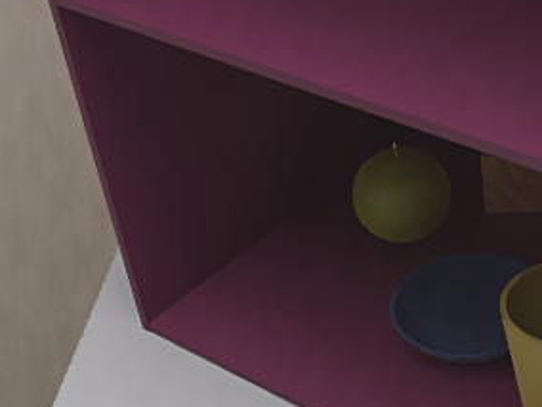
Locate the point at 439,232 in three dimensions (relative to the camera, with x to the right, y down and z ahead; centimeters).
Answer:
(10.9, 1.9, 86.6)

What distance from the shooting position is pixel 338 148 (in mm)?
923

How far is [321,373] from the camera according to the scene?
2.543ft

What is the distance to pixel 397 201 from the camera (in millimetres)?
827

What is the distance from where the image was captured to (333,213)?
903mm

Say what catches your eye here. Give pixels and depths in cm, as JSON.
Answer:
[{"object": "bowl", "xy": [457, 304], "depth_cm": 79.8}]

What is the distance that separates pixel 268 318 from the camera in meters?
0.824

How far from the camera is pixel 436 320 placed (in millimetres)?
790

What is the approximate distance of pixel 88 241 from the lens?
1.443 meters

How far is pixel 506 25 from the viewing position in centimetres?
61.6
